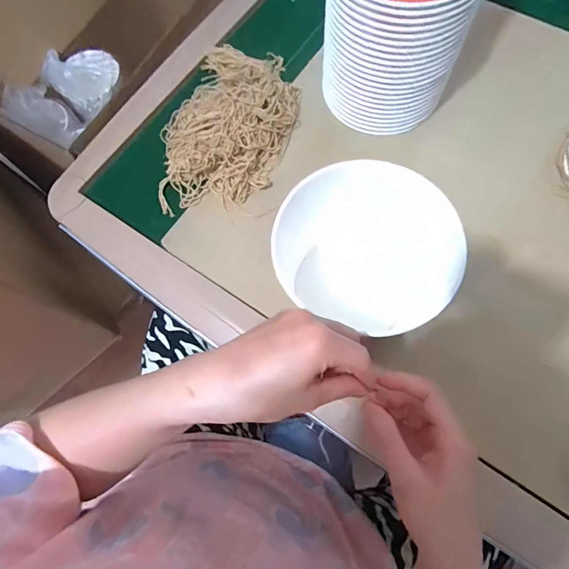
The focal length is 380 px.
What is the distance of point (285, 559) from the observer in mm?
338

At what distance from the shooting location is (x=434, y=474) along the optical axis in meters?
0.260

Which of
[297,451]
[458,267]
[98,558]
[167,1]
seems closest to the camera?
[98,558]

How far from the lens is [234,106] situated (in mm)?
490

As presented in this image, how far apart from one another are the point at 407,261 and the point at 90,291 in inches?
22.99

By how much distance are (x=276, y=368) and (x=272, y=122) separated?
15.04 inches

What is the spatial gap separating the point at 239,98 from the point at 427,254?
1.070 feet

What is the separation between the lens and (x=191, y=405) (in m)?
0.237

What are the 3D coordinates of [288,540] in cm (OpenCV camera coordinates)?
(0.4, 24.8, 37.2)

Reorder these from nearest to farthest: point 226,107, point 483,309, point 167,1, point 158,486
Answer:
1. point 158,486
2. point 483,309
3. point 226,107
4. point 167,1

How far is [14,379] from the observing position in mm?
565

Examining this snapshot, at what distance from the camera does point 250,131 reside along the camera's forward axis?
0.496 meters

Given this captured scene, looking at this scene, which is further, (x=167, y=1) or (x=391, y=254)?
(x=167, y=1)

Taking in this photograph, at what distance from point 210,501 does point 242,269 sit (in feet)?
0.862

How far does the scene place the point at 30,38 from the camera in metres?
1.174

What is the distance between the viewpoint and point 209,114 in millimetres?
498

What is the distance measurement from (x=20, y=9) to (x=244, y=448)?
1.352 m

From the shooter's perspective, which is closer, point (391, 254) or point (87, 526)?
point (87, 526)

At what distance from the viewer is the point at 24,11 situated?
3.644 ft

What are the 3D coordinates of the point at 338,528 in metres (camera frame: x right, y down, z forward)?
(0.068, 0.310, 0.487)

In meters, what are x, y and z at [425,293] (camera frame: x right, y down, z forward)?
(0.117, 0.007, 0.318)

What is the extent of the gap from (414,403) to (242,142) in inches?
14.83

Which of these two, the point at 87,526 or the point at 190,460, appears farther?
the point at 190,460
